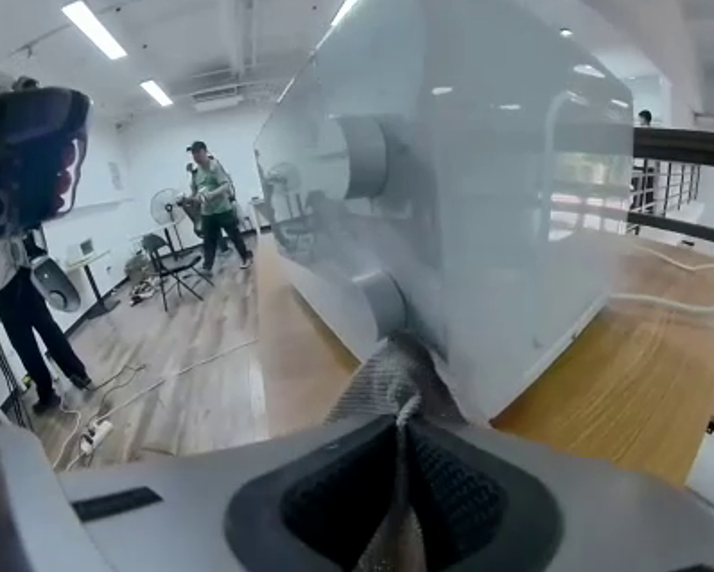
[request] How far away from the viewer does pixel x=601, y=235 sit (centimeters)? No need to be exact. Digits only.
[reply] 17
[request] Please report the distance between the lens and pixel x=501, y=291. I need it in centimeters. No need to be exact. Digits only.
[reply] 12
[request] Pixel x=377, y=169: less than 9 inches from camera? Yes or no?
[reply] Yes
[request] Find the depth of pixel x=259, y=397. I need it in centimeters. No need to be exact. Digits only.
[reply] 138
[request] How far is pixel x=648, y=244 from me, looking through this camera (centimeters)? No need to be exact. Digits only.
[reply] 38
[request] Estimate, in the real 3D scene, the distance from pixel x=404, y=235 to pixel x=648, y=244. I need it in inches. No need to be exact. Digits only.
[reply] 26
